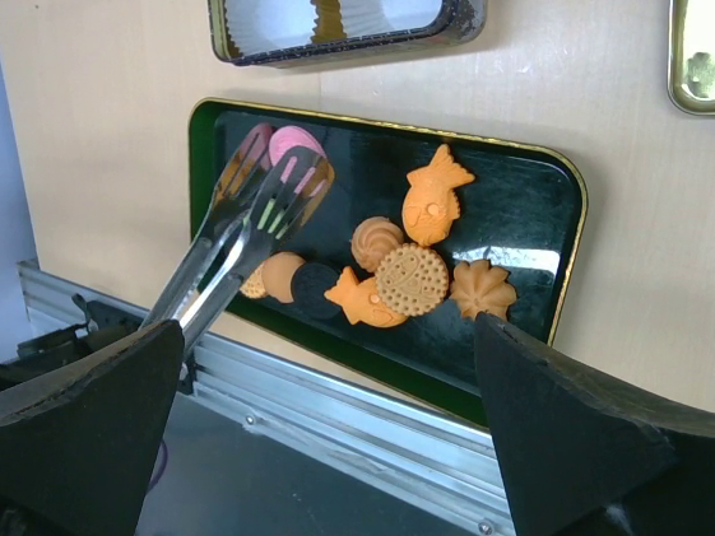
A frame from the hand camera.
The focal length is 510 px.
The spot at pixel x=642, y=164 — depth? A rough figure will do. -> 10 inches.
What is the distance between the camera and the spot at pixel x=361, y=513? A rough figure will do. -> 18 inches.
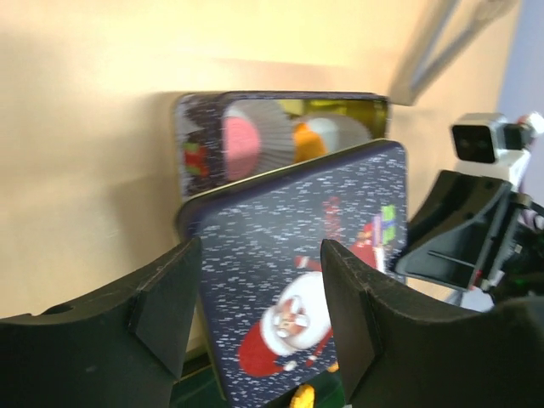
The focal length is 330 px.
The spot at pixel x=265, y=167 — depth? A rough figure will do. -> 9 inches.
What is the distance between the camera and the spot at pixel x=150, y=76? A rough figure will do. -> 8 inches.
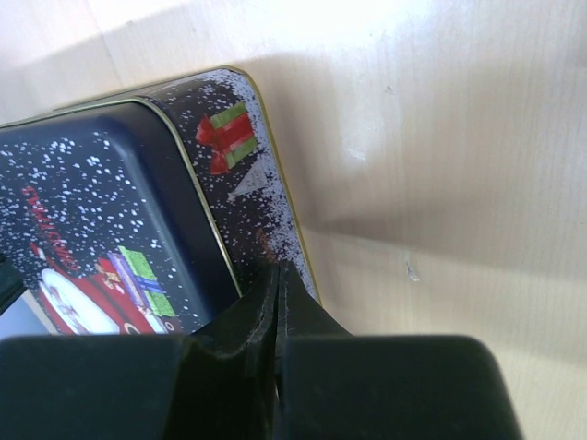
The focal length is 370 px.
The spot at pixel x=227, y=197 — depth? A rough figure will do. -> 5 inches.
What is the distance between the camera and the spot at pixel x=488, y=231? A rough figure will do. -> 5 inches.
